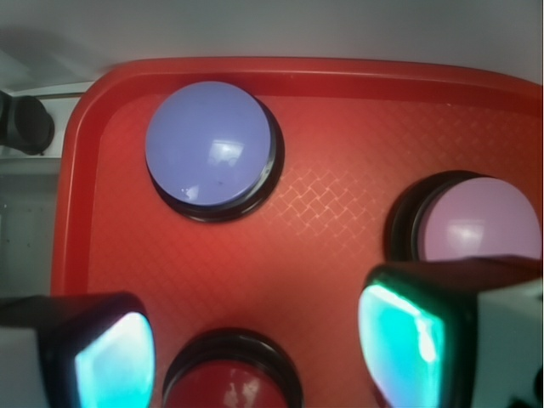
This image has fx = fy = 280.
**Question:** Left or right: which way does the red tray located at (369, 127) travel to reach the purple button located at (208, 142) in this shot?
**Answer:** left

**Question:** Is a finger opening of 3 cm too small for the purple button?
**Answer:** yes

